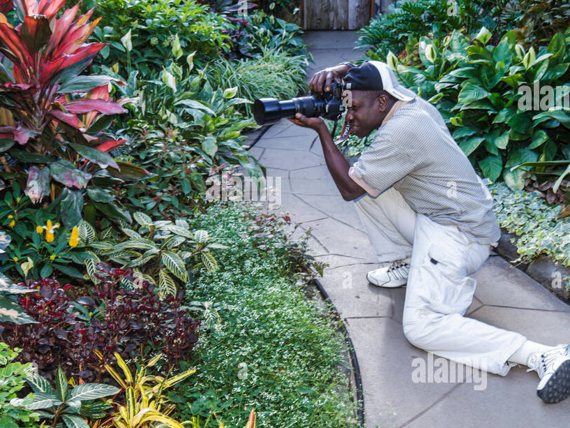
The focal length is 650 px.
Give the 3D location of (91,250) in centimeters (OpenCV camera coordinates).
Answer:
(-92, 17, 305)

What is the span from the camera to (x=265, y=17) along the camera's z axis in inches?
343

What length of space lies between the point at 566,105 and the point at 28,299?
339 centimetres

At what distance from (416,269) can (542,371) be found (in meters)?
0.68

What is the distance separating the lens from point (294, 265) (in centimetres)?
354

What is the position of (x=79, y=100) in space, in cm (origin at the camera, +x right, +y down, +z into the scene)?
(-99, -55, 310)

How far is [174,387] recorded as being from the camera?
8.16 ft

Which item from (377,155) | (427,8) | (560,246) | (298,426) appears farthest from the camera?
(427,8)

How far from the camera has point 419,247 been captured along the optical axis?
3.12 meters

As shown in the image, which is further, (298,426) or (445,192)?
(445,192)

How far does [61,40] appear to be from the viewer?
2969 mm

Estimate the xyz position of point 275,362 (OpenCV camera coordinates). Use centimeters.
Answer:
(-4, 58, 255)

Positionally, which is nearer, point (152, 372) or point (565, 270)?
point (152, 372)

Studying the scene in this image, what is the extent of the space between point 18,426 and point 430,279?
1850 mm

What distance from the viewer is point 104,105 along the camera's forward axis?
303cm

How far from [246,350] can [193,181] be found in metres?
1.52

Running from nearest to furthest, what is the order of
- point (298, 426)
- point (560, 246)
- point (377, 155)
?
point (298, 426)
point (377, 155)
point (560, 246)

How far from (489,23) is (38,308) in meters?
5.28

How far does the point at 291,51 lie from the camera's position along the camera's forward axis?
318 inches

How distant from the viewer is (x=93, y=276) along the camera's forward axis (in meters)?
2.77

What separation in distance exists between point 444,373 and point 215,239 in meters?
1.27

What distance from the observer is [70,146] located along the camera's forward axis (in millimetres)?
3074
